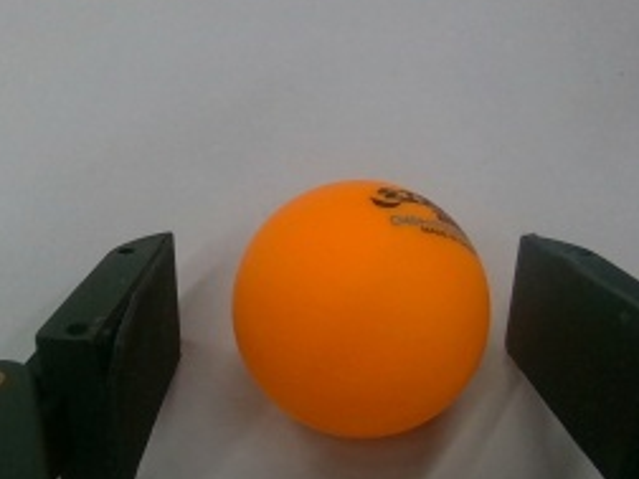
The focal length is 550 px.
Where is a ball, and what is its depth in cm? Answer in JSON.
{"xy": [361, 307], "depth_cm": 7.4}
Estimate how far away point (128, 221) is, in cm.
11.9
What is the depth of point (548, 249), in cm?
8.4
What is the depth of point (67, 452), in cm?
6.5
